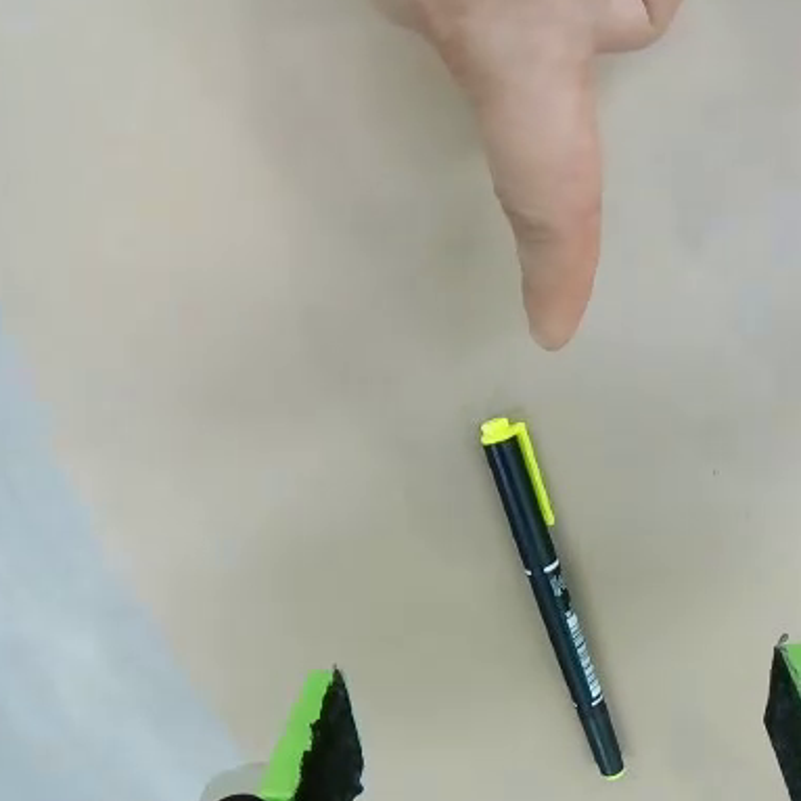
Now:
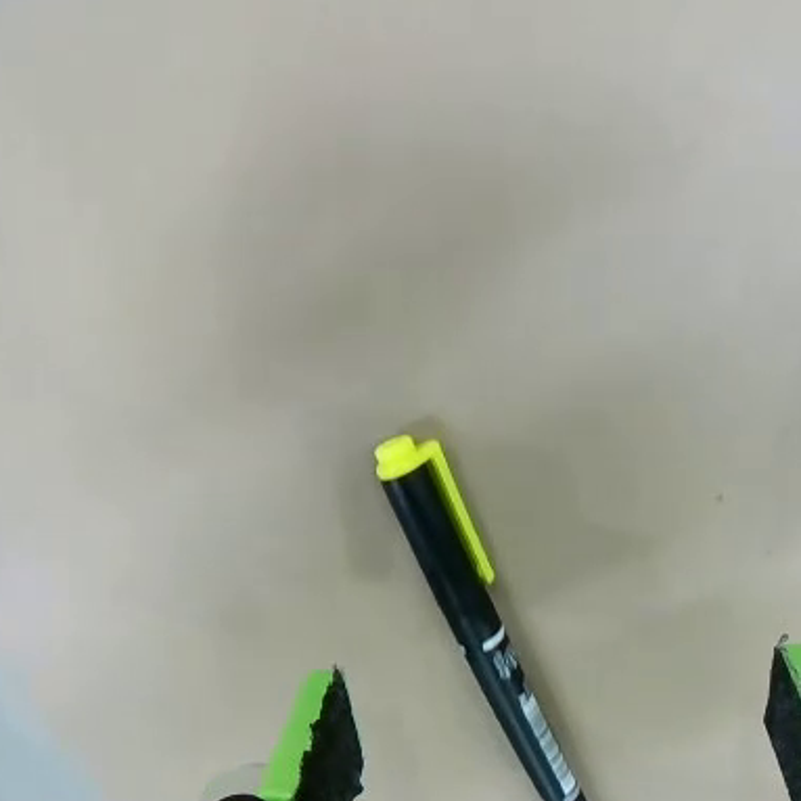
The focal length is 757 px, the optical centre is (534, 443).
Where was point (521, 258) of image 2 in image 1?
[589, 301]
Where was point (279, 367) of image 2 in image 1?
[416, 363]
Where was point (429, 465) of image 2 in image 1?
[518, 438]
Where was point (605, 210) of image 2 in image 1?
[645, 273]
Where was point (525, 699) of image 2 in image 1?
[570, 615]
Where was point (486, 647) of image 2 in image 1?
[545, 570]
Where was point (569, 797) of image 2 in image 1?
[595, 701]
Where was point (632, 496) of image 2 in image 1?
[653, 468]
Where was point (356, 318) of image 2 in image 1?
[474, 334]
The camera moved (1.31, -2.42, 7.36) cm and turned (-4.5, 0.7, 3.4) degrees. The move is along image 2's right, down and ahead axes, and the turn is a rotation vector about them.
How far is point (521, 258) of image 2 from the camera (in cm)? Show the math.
Match in image 1: (589, 301)
Lens distortion: small
With the camera's turn undone = (589, 301) rotated by (4.5, -0.7, -3.4) degrees = (570, 236)
Parallax in x = 570 - 521 = 49 px
Pixels from centre = 570 - 534 = 36 px
Depth = (focal length × move right - pixels from centre × move ahead) / parallax = (757 × 1.31 - 36 × 7.36) / 49 = (991.67 - 264.96) / 49 = 726.71 / 49 = 14.8 cm
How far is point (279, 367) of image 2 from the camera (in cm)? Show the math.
Match in image 1: (416, 363)
Lens distortion: too large to triangulate
Depth by eye ≈ 15.4 cm
